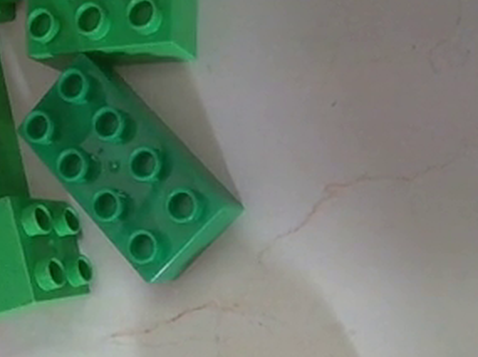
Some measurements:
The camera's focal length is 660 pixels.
1. Placing a thin print of this photo face down on a lightbox and looking down through the paper, which side would the long green brick located at (x=123, y=165) appear on: left or right?
right
2. Moving sideways, through which edge could the long green brick located at (x=123, y=165) leave the frame only after the longer trip: left or right?
right
